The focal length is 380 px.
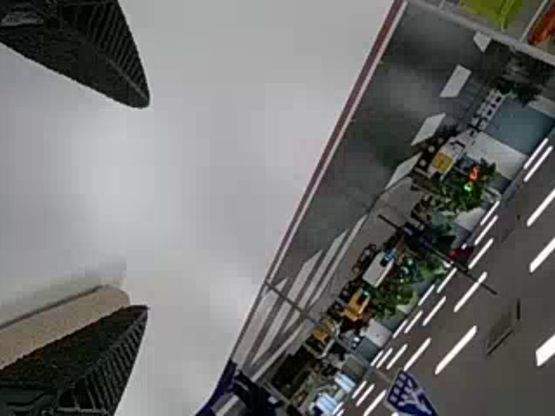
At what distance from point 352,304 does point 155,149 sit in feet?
25.453

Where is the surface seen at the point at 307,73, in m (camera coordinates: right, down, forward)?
(0.036, -0.156, 0.432)

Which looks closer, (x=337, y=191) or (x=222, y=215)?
(x=222, y=215)

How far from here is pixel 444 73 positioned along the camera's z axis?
502.7cm

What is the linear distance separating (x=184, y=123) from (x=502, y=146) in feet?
29.911

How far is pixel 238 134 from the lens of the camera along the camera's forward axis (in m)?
0.394

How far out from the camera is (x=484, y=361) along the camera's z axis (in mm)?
4716

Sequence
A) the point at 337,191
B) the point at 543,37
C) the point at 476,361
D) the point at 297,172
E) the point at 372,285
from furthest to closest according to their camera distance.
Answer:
the point at 372,285
the point at 476,361
the point at 337,191
the point at 543,37
the point at 297,172

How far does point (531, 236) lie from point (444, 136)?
2700mm

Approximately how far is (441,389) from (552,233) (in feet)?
9.410

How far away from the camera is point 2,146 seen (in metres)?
0.217

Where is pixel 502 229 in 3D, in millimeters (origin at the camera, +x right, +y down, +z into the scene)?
(4603, 444, 7385)

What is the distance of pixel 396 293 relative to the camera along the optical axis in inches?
301.91

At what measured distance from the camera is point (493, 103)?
802.9 centimetres

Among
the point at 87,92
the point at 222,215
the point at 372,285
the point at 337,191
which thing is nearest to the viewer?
the point at 87,92

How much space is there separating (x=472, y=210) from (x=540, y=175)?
157.7cm

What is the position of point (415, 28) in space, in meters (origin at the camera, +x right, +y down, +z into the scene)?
(1.223, -1.592, 3.230)

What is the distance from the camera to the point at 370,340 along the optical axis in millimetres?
7691

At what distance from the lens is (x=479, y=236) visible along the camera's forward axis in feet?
24.799

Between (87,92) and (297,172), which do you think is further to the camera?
(297,172)

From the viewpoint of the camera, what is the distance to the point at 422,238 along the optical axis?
7596 mm

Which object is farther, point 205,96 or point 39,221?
point 205,96

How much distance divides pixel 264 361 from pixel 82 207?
246.49 inches
